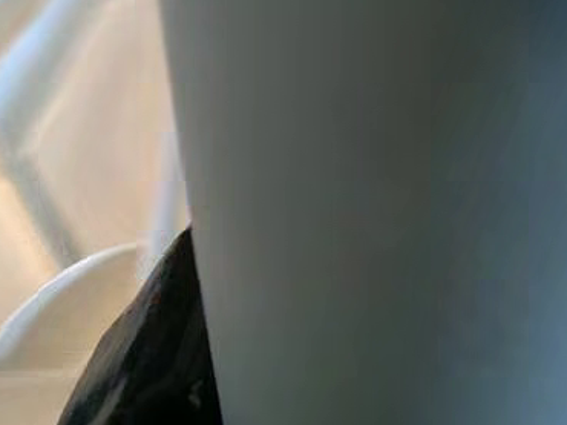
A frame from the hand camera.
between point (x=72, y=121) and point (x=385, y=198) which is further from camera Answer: point (x=72, y=121)
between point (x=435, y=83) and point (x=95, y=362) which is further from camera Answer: point (x=95, y=362)
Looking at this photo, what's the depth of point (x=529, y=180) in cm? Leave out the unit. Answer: 4.6
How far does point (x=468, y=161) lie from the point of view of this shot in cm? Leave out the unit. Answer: 4.5
